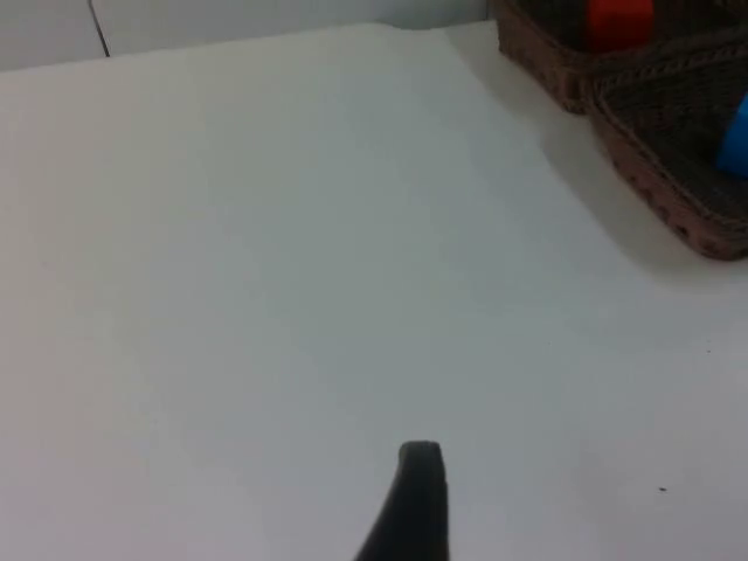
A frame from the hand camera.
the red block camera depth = 0.64 meters
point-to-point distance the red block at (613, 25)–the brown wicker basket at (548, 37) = 0.08 meters
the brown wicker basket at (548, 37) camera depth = 0.60 meters
